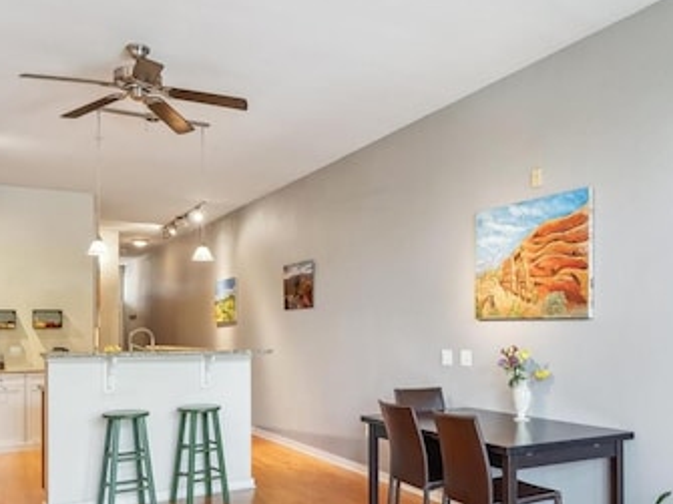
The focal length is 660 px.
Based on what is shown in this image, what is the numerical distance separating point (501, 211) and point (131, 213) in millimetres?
6379

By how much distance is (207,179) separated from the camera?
7377mm

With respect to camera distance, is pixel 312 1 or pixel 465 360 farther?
pixel 465 360

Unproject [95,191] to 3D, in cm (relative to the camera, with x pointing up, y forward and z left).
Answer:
(67, 793, 279)

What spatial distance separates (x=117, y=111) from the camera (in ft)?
15.3

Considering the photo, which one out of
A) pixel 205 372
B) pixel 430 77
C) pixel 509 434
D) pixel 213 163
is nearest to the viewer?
pixel 509 434

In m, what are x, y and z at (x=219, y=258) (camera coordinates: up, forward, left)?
(-0.11, 9.50, 1.64)

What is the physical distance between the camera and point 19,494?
17.3 feet

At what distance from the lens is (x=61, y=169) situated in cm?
696

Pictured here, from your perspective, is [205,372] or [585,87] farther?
[205,372]

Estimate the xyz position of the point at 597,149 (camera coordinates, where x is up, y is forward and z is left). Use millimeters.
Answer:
(572, 3789, -1487)

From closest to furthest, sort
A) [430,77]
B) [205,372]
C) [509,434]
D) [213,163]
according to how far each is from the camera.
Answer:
1. [509,434]
2. [430,77]
3. [205,372]
4. [213,163]

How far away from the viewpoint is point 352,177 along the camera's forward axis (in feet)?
20.6

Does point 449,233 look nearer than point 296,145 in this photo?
Yes

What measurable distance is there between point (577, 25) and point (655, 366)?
6.26ft

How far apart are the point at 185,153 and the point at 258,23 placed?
2.80 m

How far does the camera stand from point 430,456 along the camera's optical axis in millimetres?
4056

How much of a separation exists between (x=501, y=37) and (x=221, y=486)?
12.2ft

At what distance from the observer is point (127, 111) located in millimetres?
4884

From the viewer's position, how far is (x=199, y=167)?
6869 mm

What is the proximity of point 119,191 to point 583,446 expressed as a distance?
248 inches

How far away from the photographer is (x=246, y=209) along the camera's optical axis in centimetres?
869

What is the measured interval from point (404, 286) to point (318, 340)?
164 centimetres
